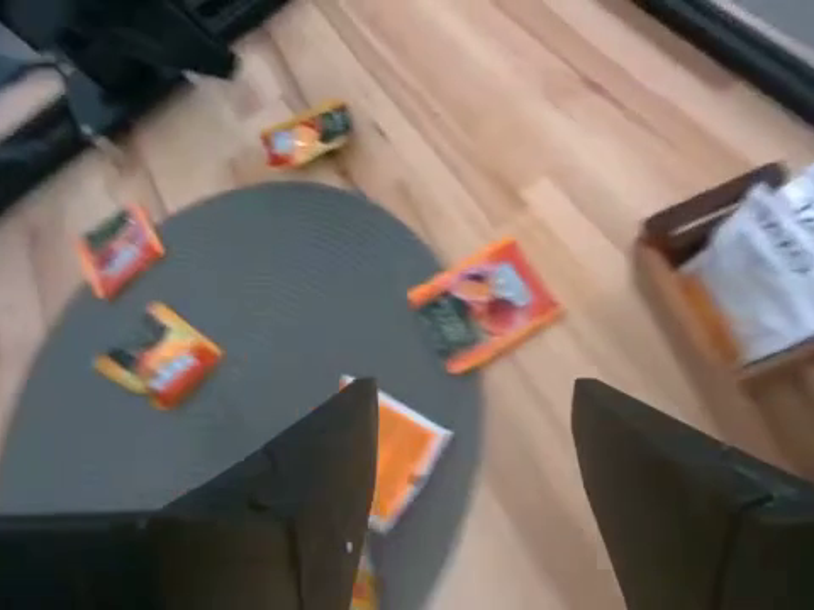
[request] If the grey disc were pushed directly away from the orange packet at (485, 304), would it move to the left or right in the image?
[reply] left
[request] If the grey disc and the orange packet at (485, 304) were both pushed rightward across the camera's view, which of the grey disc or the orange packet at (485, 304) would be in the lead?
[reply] the orange packet
